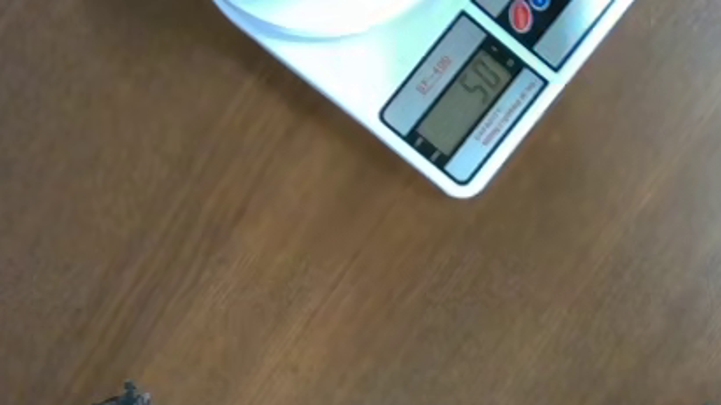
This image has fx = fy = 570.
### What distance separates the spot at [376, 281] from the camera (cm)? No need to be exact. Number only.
30

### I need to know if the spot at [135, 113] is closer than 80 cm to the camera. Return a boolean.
true

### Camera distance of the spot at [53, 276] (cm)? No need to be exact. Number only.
32

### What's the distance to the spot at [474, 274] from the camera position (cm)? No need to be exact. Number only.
29

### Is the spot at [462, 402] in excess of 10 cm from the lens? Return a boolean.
true

